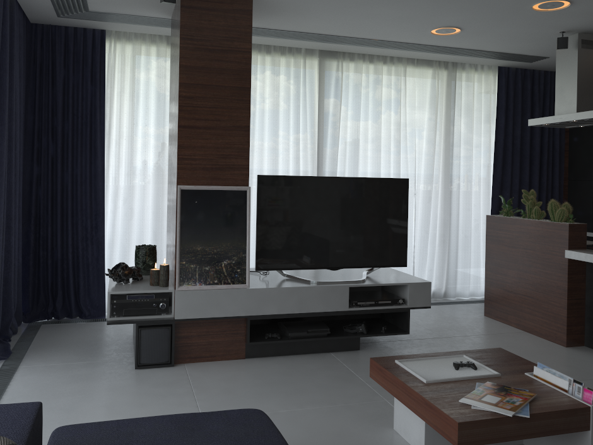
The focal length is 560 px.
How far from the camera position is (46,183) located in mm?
4791

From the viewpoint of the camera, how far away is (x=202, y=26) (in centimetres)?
370

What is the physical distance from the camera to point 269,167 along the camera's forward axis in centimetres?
549

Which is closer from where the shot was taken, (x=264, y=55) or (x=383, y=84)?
(x=264, y=55)

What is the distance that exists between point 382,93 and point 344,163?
870 millimetres

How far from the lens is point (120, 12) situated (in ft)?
14.1

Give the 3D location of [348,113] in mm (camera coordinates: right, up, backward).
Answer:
(536, 1123, -5674)

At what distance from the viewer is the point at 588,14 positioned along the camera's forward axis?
4.12 metres

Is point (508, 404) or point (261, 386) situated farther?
point (261, 386)

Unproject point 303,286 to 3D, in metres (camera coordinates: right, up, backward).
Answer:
(0.05, -0.45, -4.00)

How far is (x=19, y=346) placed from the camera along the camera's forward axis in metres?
4.12

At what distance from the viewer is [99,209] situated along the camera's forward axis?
493cm

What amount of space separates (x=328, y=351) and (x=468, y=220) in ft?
8.96

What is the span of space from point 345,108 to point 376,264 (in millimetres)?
1934

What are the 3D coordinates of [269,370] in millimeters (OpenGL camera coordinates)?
(-177, -971, -3751)

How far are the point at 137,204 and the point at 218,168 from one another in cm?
164

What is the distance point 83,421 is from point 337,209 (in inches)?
87.7

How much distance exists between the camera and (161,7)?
4124 millimetres

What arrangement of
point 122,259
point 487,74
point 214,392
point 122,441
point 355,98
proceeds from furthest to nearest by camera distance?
point 487,74, point 355,98, point 122,259, point 214,392, point 122,441

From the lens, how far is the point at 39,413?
1851 millimetres

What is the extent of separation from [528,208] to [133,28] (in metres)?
3.79

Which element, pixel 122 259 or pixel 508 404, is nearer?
pixel 508 404

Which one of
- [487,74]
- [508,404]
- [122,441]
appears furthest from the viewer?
[487,74]
